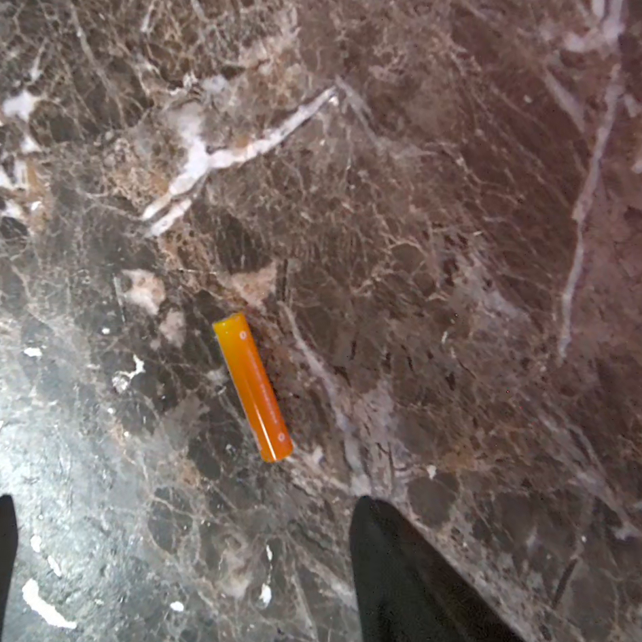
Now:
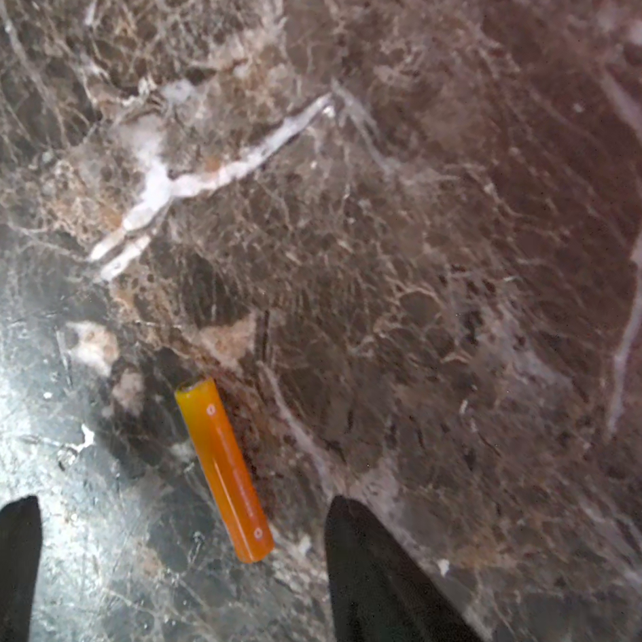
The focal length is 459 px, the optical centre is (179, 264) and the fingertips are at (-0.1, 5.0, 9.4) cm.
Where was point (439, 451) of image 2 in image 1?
[425, 374]
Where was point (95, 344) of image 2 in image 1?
[145, 288]
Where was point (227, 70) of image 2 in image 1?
[254, 68]
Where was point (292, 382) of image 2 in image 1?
[306, 318]
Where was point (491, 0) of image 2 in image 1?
[458, 15]
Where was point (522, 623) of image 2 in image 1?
[496, 518]
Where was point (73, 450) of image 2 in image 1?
[126, 377]
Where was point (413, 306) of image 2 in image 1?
[402, 255]
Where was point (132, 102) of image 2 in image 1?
[177, 93]
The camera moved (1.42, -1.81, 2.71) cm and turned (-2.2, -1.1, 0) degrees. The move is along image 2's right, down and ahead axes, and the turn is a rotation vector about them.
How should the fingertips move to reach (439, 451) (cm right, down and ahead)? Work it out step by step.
In image 1: (425, 374)
Lens distortion: small
Corrected for the turn = (425, 374) rotated by (2.2, 1.1, 0) degrees = (434, 357)
Parallax in y = 357 - 451 = -94 px
Pixels from centre = 357 - 264 = 93 px
Depth = (focal length * move down - pixels from centre * move ahead) / parallax = (459 * (-1.81) - 93 * 2.71) / (-94) = (-830.79 - 252.03) / (-94) = -1082.82 / (-94) = 11.5 cm
Right of the camera: about 6.5 cm
Down from the camera: about 4.4 cm
Offset = (right, down, depth) - fingertips = (6.5, 4.4, 11.5) - (-0.1, 5.0, 9.4) = (6.6, -0.6, 2.1) cm
Would the fingertips close on that exact spot? no
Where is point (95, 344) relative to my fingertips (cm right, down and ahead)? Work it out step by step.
In image 1: (145, 288)
Lens distortion: small
Corrected for the turn = (145, 288) rotated by (2.2, 1.1, 0) degrees = (154, 270)
Parallax in y = 270 - 344 = -74 px
Pixels from centre = 270 - 264 = 6 px
Depth = (focal length * move down - pixels from centre * move ahead) / parallax = (459 * (-1.81) - 6 * 2.71) / (-74) = (-830.79 - 16.26) / (-74) = -847.05 / (-74) = 11.4 cm
Right of the camera = (x - centre x) * depth / focal length = (95 - 179) * 11.4 / 459 = -2.1 cm
Down from the camera = (y - centre y) * depth / focal length = (344 - 264) * 11.4 / 459 = 2.0 cm
Offset = (right, down, depth) - fingertips = (-2.1, 2.0, 11.4) - (-0.1, 5.0, 9.4) = (-2.0, -3.0, 2.0) cm
Would the fingertips close on that exact spot? no
